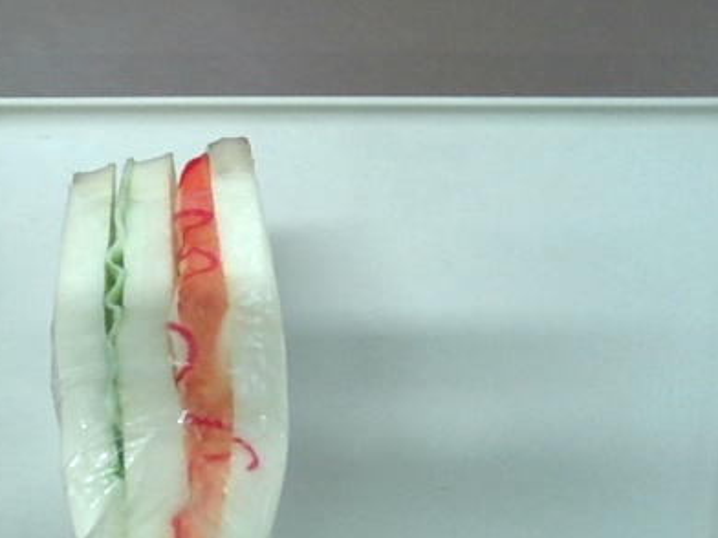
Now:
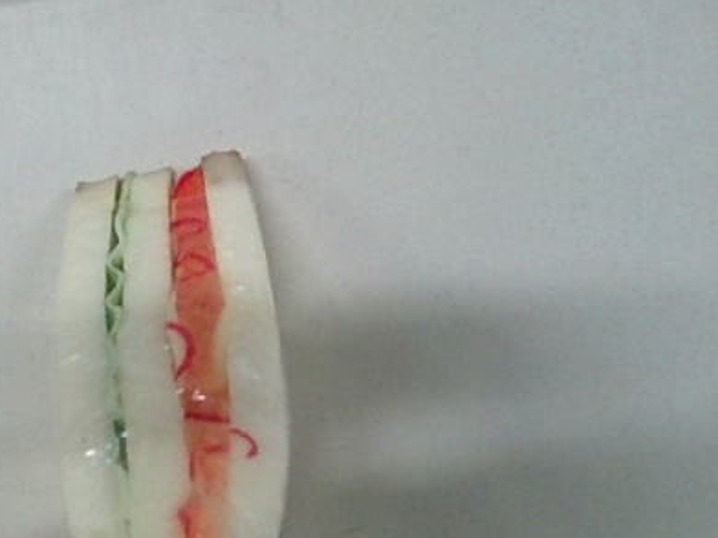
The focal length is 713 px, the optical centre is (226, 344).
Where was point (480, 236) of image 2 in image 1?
[560, 315]
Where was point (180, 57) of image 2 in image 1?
[396, 175]
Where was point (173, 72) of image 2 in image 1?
[390, 183]
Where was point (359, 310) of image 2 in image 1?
[476, 349]
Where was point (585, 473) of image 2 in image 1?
[598, 473]
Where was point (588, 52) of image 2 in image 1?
[648, 211]
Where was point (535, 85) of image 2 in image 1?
[611, 226]
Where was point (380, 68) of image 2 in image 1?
[518, 201]
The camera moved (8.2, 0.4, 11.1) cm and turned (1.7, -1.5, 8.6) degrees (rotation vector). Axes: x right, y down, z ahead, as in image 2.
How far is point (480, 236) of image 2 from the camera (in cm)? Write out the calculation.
Match in image 1: (560, 315)
Lens distortion: small
Corrected for the turn = (560, 315) rotated by (-1.7, 1.5, -8.6) degrees = (576, 284)
Parallax in x = 576 − 480 = 96 px
Pixels from centre = 576 − 226 = 350 px
Depth = (focal length × move right − pixels from centre × move ahead) ÷ parallax = (713 × 8.2 − 350 × 11.1) ÷ 96 = (5846.6 − 3885) ÷ 96 = 1961.6 ÷ 96 = 20.4 cm
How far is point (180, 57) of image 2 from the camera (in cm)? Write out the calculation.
Match in image 1: (396, 175)
Lens distortion: small
Corrected for the turn = (396, 175) rotated by (-1.7, 1.5, -8.6) degrees = (389, 171)
Parallax in x = 389 − 180 = 209 px
Pixels from centre = 389 − 226 = 163 px
Depth = (focal length × move right − pixels from centre × move ahead) ÷ parallax = (713 × 8.2 − 163 × 11.1) ÷ 209 = (5846.6 − 1809.3) ÷ 209 = 4037.3 ÷ 209 = 19.3 cm
